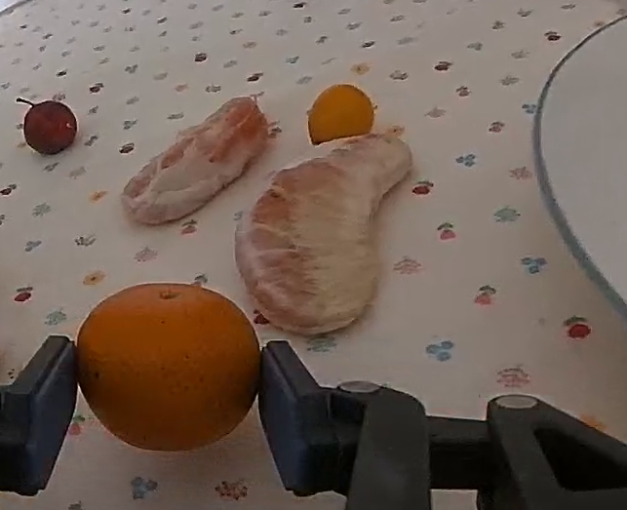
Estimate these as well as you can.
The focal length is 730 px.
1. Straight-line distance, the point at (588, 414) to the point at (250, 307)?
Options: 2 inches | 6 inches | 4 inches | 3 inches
4 inches
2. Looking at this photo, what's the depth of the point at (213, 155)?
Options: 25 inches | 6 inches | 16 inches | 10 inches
10 inches
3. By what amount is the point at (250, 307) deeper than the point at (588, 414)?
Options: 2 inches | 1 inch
2 inches
